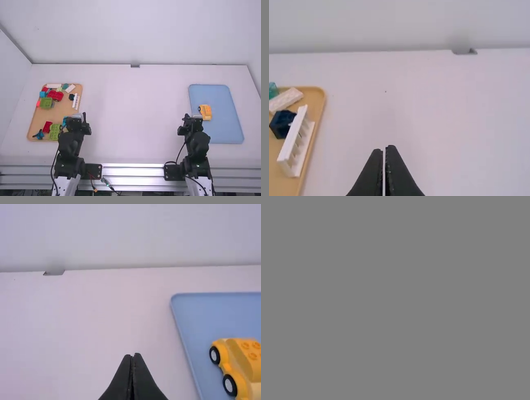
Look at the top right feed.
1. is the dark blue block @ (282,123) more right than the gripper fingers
no
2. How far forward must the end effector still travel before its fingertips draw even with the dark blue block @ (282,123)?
approx. 167mm
